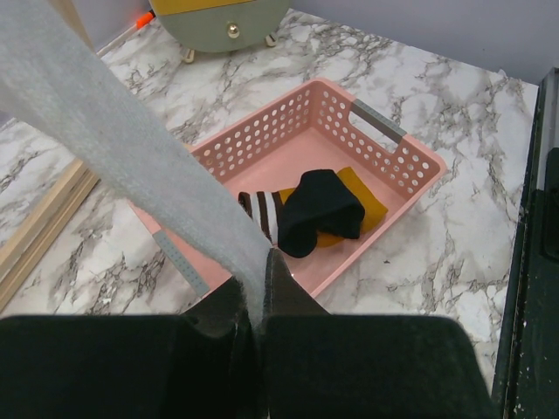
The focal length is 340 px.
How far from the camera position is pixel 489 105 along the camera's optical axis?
0.57 meters

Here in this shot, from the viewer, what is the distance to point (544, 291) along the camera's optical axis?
39.6cm

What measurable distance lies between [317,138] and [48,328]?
1.621 ft

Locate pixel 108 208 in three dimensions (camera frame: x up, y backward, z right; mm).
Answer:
(7, -433, -221)

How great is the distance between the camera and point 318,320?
0.03 metres

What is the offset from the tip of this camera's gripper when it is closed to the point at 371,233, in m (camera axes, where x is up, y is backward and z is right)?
(-0.005, -0.270, 0.116)

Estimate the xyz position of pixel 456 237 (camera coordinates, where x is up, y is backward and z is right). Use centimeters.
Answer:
(-3.1, -43.2, 22.1)

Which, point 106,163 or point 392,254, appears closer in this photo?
point 106,163

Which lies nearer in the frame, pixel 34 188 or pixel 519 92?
pixel 34 188

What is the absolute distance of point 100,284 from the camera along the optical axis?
381 millimetres

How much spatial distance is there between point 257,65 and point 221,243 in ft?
1.86

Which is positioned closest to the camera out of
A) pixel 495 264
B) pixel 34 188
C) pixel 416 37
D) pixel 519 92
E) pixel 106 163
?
pixel 106 163

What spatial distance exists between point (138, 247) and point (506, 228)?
1.526 ft

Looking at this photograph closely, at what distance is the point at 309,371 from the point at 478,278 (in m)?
0.44

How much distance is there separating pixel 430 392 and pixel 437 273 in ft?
1.36

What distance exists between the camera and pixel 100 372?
30 millimetres

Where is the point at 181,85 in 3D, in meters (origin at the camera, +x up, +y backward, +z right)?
(0.211, -0.561, -0.167)

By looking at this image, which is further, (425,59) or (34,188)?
(425,59)

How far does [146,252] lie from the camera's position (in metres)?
0.40

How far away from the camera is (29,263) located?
37.5 centimetres

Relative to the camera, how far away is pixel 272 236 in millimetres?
410

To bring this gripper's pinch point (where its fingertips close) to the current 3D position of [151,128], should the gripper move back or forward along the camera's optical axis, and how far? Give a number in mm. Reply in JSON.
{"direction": "back", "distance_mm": 62}

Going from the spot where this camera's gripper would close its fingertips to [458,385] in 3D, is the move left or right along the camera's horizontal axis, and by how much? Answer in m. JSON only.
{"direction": "right", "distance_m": 0.022}

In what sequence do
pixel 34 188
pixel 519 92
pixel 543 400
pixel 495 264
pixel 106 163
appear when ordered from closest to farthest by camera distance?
pixel 106 163, pixel 543 400, pixel 495 264, pixel 34 188, pixel 519 92

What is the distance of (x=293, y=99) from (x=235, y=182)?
13.2 centimetres

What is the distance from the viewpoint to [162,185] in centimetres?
8.5

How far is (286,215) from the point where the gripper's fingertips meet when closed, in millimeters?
244
